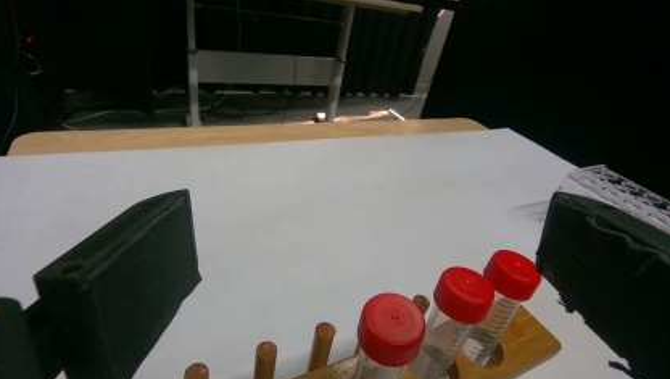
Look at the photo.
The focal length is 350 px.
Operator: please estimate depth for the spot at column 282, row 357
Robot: about 23.3 cm
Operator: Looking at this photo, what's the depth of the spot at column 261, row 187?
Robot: about 39.0 cm
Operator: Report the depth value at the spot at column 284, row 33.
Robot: about 201.3 cm
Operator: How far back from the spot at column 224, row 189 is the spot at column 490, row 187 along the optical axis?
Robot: about 11.3 cm
